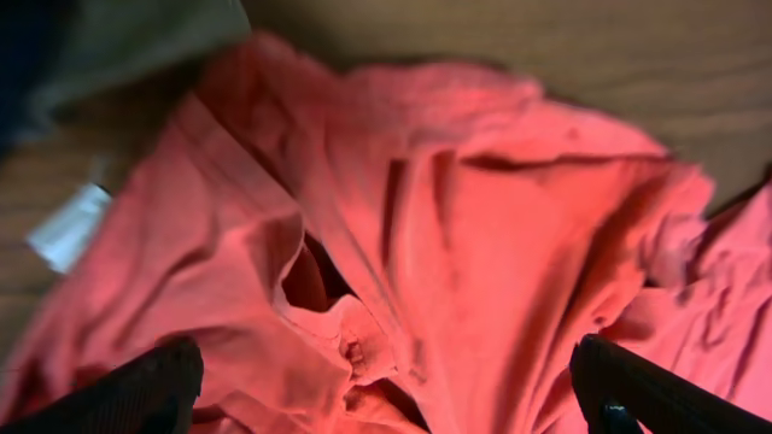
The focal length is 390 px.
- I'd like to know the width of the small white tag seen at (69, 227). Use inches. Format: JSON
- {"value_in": 0.6}
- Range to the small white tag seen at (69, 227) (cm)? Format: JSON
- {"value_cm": 15.7}
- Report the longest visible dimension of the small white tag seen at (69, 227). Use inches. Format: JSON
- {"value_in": 1.4}
